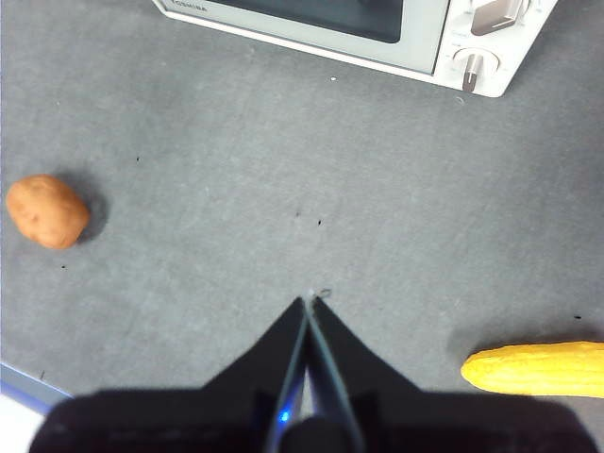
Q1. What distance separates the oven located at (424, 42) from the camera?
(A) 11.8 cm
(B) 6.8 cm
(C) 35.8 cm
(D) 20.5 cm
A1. C

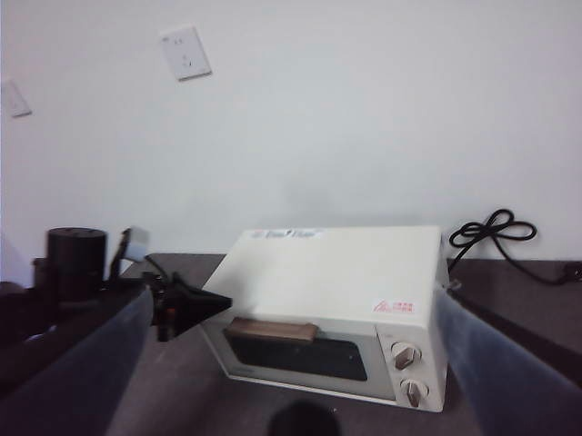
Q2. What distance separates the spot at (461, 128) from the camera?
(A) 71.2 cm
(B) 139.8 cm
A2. A

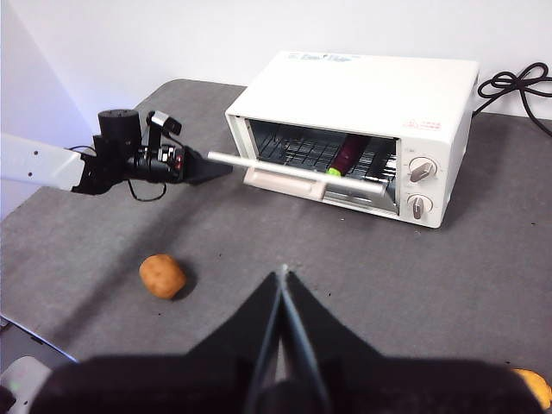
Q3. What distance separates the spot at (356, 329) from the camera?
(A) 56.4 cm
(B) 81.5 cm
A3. A

